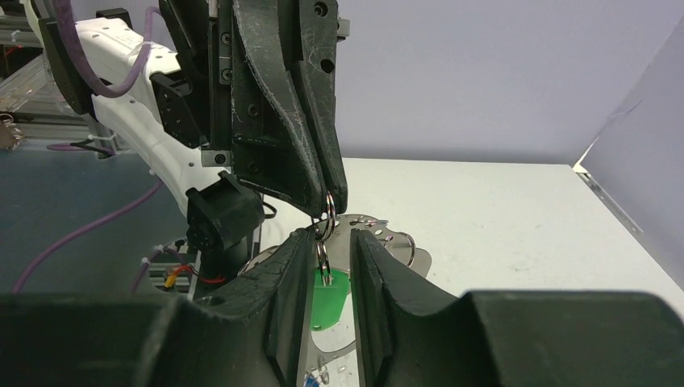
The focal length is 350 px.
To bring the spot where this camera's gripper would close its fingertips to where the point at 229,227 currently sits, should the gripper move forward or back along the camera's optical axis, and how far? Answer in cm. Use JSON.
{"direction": "forward", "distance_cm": 25.4}

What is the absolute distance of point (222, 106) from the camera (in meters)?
0.191

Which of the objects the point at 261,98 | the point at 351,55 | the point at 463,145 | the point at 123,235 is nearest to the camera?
the point at 261,98

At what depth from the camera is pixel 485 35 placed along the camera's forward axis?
602mm

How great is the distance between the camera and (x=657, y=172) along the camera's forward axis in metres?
0.670

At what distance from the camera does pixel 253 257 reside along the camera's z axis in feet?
1.724

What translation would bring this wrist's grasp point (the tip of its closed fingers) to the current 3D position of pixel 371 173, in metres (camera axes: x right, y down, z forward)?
(0.067, -0.057, 0.561)

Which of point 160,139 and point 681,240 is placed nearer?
point 160,139

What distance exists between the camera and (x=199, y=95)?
0.899 feet

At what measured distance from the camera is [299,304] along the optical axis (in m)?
0.103

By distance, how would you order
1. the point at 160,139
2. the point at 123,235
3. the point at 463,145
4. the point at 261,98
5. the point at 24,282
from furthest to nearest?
the point at 463,145
the point at 123,235
the point at 24,282
the point at 160,139
the point at 261,98

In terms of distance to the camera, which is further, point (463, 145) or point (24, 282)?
point (463, 145)

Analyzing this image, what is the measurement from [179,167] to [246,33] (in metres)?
0.300

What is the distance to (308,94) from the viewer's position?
159 millimetres

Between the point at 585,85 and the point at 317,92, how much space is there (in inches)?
29.40

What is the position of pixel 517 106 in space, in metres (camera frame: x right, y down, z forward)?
(0.364, -0.178, 0.711)

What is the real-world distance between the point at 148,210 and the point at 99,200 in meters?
0.085

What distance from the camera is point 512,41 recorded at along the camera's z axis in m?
0.615

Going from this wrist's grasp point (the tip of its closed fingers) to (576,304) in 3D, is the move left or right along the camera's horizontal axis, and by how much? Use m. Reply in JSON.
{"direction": "right", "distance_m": 0.026}

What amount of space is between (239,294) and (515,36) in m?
0.694

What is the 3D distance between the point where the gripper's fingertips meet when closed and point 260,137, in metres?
0.060

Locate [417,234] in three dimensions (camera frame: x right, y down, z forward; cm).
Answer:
(13.4, 7.1, 60.2)

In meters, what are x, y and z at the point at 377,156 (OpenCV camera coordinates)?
(0.082, -0.080, 0.770)

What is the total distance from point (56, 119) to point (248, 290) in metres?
0.853

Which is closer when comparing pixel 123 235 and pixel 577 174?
pixel 123 235

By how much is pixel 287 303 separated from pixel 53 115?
875mm

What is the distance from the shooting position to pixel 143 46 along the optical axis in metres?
0.355
